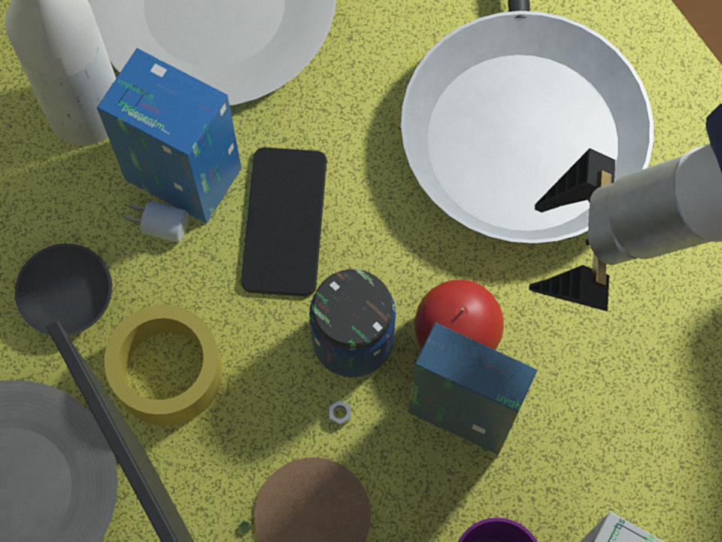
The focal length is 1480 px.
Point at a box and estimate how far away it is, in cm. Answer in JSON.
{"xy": [468, 388], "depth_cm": 119.5}
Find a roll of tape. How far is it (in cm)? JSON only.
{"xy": [146, 329], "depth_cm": 136.3}
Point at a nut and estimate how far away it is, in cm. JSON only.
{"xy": [340, 405], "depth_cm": 135.8}
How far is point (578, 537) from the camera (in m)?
1.331
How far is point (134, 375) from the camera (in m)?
1.376
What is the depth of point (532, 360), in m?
1.382
